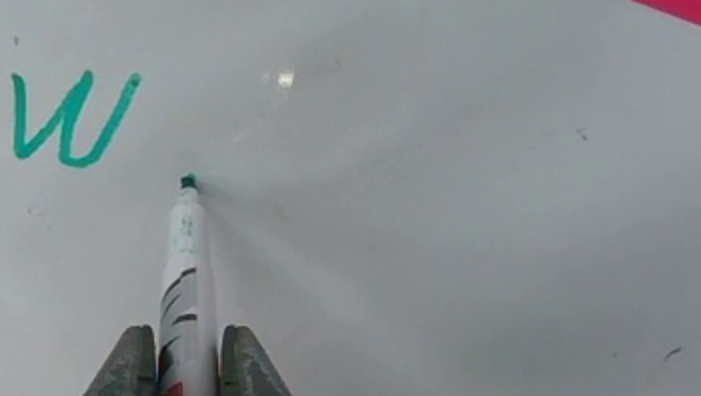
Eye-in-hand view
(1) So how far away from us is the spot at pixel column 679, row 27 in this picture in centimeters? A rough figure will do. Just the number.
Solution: 16
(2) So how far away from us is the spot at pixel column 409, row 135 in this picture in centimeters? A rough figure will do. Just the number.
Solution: 17
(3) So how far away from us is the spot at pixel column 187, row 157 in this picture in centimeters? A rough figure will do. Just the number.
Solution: 19
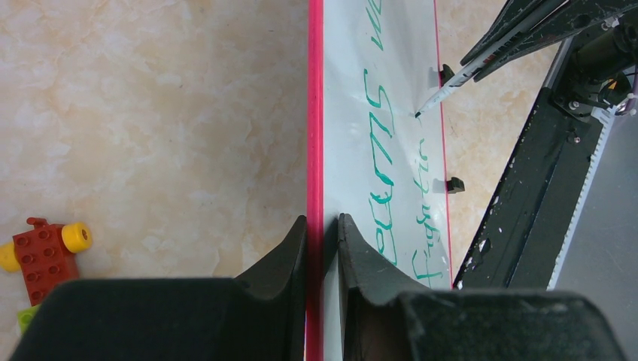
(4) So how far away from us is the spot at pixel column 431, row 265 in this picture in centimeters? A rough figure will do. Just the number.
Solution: 30
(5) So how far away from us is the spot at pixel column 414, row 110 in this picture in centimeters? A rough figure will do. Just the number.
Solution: 29
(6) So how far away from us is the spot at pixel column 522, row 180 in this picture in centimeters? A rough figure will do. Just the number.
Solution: 45
